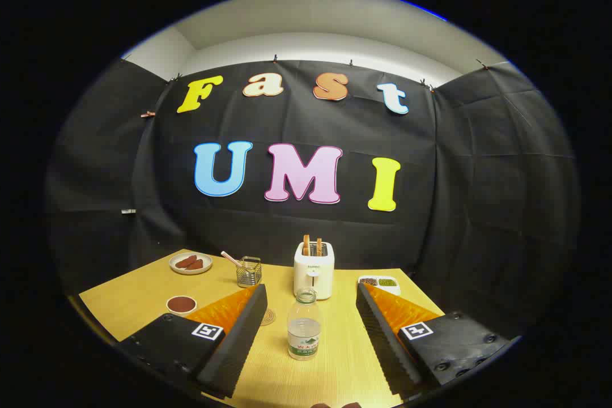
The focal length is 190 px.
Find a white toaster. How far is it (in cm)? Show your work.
Pixel: (313, 268)
Endpoints: (294, 270), (333, 270)
Size in the image = 333 - 294 = 39 px
Physical size ≈ 11.5 cm
Distance from the camera = focal length · physical size / size in the image = 190 · 11.5 / 39 = 56.0 cm
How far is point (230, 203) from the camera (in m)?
0.85
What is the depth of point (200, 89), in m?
0.78
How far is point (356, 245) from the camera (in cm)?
88.1
